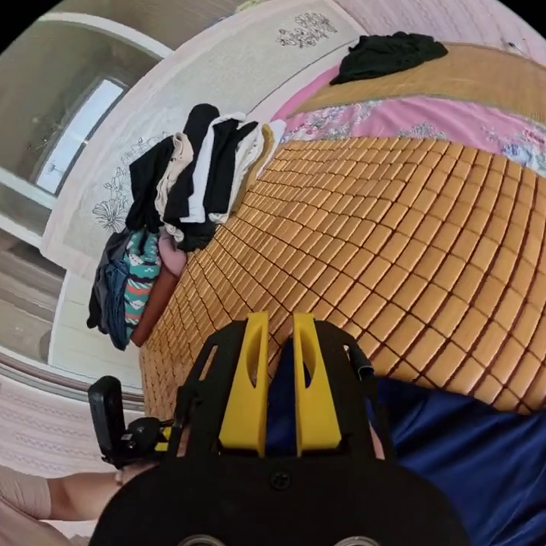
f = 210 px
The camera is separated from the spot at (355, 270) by 227 mm.
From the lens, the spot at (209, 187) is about 455 mm away.
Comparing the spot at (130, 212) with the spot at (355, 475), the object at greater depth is the spot at (130, 212).
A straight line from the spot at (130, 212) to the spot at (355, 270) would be 558 mm long.
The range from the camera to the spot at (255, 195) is 498 mm.
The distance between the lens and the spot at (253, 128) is 494 mm.
